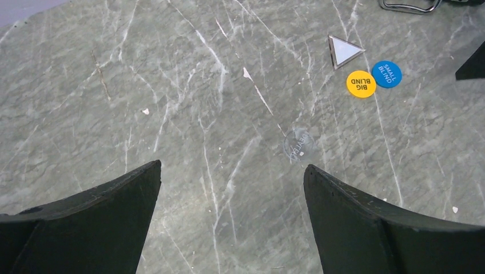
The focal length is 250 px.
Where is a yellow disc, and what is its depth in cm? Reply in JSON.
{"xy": [361, 81], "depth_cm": 41.6}
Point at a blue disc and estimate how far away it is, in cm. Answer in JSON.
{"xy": [386, 71], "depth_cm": 42.0}
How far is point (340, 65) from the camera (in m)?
0.423
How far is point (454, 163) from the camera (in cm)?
38.7
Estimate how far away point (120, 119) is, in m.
0.400
